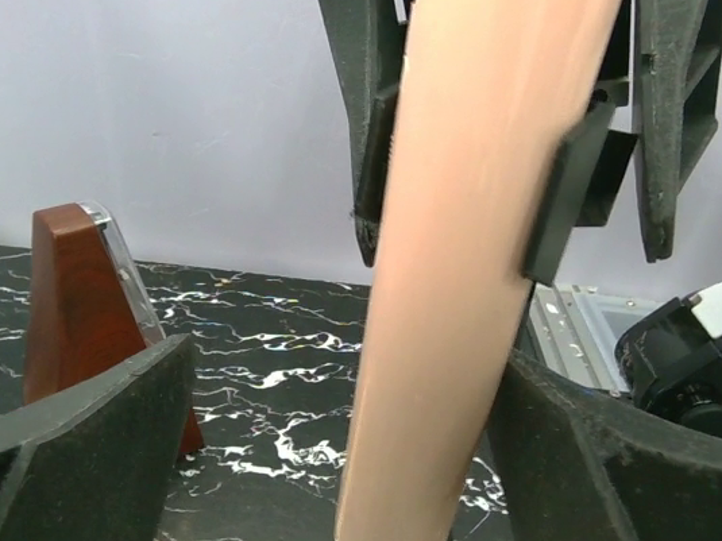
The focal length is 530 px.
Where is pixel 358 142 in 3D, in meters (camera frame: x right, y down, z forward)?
(-0.001, -0.038, 0.156)

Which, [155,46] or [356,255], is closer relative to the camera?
[155,46]

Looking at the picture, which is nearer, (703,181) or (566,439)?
(566,439)

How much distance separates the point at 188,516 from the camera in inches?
14.14

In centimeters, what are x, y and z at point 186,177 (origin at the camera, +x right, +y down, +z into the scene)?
(-20.1, -10.7, 60.5)

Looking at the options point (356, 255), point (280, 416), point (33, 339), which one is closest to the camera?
point (33, 339)

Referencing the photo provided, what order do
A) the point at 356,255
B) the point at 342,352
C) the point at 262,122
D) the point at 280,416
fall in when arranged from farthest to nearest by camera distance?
the point at 356,255 → the point at 262,122 → the point at 342,352 → the point at 280,416

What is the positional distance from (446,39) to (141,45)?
0.548 m

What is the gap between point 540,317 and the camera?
0.622 m

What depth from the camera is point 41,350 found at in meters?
0.328

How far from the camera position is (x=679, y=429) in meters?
0.084

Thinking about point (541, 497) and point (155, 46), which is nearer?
point (541, 497)

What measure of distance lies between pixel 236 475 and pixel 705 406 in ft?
1.055

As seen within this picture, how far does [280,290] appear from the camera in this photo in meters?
0.611

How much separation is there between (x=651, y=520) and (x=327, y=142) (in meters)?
0.533

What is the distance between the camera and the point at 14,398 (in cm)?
43.2

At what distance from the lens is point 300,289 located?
61.8 centimetres

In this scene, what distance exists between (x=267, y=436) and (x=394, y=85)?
13.23 inches

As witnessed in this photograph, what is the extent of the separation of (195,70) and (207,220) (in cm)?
17.0

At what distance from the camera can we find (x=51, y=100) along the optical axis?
1.897ft

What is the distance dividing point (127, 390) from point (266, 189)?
0.518 meters

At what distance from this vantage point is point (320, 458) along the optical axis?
1.358 feet

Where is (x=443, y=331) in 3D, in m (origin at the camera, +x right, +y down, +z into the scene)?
(0.016, 0.012, 0.103)
